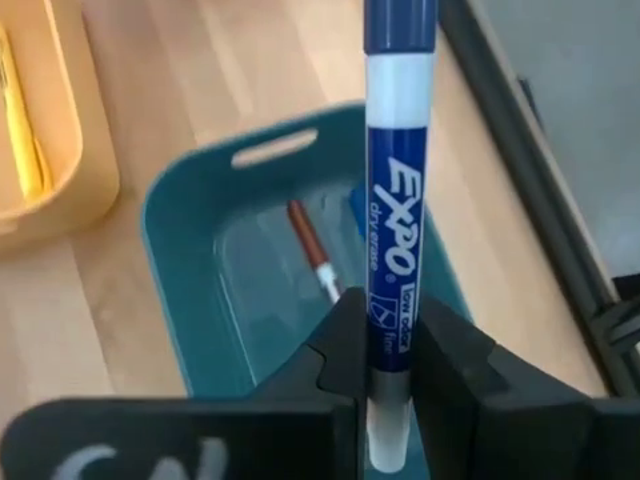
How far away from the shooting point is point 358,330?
0.08m

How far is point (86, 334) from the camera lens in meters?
0.26

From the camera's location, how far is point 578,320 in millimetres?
260

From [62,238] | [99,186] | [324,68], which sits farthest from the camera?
[324,68]

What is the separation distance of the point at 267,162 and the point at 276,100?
82 mm

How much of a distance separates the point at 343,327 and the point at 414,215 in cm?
2.4

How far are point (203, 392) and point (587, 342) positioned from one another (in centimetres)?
22.3

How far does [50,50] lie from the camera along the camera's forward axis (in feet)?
0.97

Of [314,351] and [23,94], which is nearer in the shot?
[314,351]

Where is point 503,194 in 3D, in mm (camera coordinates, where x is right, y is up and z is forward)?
(120, 30, 280)

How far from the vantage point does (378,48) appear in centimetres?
6.7

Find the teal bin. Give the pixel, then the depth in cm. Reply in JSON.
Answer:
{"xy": [179, 254], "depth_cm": 22.1}

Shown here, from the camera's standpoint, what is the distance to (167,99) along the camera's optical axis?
295 mm

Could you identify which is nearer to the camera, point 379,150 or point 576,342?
point 379,150

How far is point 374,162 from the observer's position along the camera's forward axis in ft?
0.24

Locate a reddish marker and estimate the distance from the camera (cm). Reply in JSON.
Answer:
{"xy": [308, 247], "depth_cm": 26.8}

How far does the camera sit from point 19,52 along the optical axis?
293 millimetres

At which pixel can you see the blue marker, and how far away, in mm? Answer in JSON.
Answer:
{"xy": [390, 227], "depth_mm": 75}

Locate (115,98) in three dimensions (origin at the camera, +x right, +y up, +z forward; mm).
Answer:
(-136, 95, 292)

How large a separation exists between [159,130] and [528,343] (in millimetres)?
270
